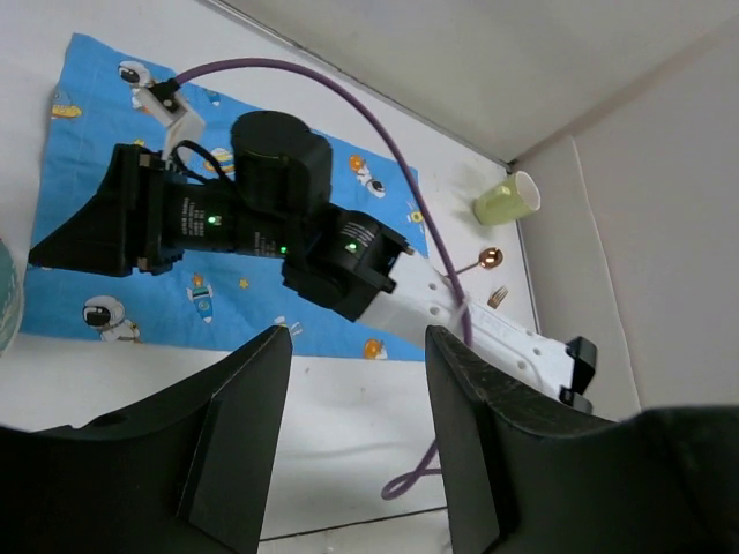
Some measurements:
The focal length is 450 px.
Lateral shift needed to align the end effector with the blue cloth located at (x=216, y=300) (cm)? Close to 17.1 centimeters to the left.
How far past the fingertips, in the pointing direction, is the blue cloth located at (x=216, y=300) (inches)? 9.0 inches or so.
